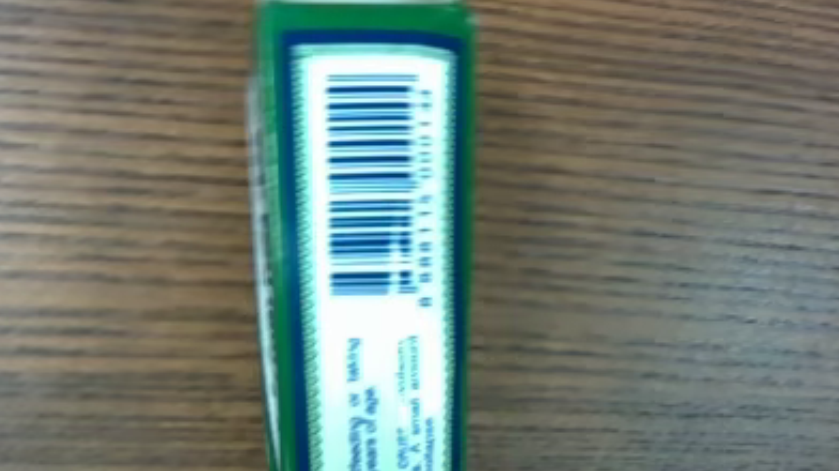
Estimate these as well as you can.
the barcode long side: 23 mm.
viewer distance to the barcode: 71 mm.
